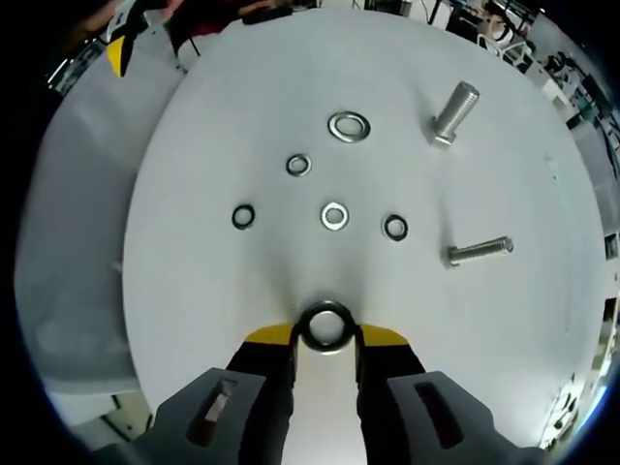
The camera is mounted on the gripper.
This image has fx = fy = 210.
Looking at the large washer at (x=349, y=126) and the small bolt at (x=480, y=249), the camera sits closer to the small bolt.
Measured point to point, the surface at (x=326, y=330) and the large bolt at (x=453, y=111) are 188 mm apart.
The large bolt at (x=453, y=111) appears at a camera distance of 112 mm.
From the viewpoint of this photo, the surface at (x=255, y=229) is 137 mm away.
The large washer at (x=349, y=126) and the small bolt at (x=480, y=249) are 136 mm apart.
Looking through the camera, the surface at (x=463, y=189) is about 140 mm away.
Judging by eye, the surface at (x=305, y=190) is 142 mm from the camera.
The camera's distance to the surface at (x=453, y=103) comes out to 106 mm.
